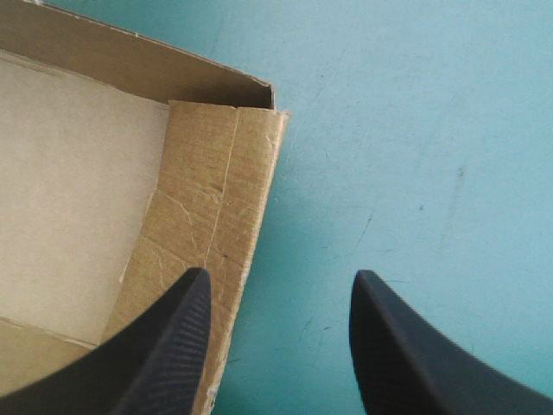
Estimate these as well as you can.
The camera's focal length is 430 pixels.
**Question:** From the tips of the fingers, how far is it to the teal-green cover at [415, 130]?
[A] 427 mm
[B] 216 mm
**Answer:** [B]

